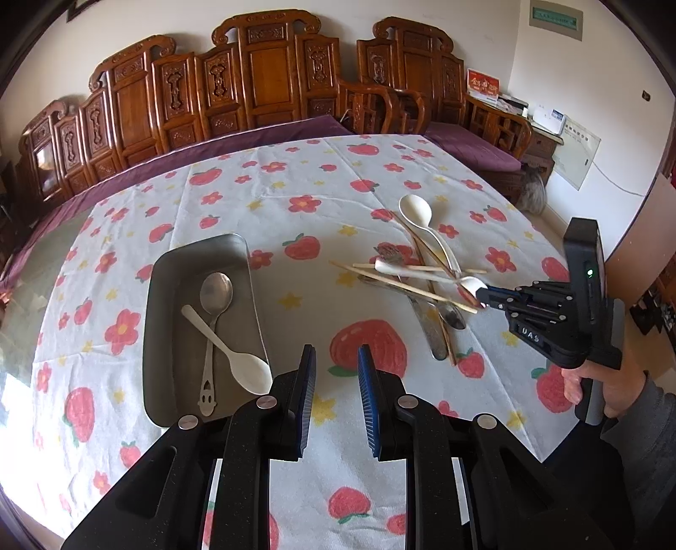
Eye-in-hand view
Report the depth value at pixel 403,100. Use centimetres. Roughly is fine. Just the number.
77
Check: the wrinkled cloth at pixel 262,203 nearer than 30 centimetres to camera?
no
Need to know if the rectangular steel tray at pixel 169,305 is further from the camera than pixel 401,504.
yes
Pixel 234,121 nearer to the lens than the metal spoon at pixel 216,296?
no
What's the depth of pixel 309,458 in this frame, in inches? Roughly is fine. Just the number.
8
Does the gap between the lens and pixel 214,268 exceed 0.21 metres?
yes
